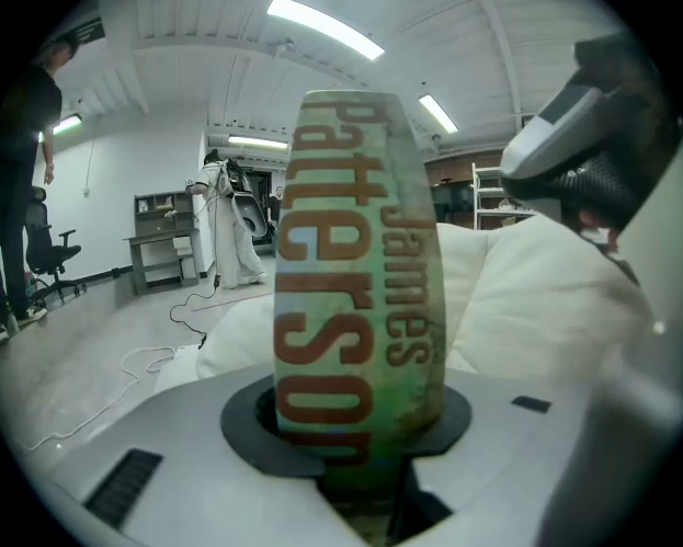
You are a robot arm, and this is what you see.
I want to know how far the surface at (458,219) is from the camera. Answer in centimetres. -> 337.6 centimetres
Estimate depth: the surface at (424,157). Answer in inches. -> 147.2 inches
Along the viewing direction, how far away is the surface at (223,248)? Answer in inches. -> 57.4 inches
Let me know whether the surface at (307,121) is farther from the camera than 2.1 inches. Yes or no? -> yes
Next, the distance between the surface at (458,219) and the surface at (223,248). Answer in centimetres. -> 455.9 centimetres
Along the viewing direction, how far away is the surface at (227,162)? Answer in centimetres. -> 124.7 centimetres
